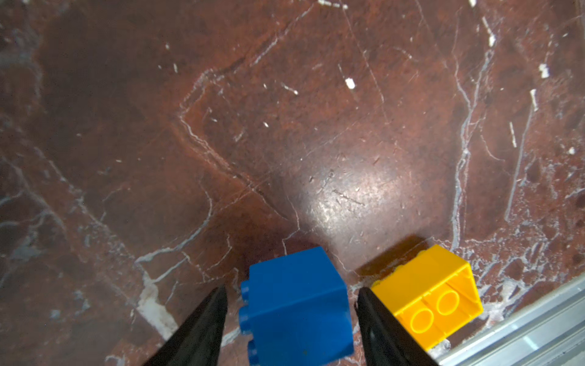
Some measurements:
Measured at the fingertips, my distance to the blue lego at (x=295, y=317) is 1.6 centimeters.
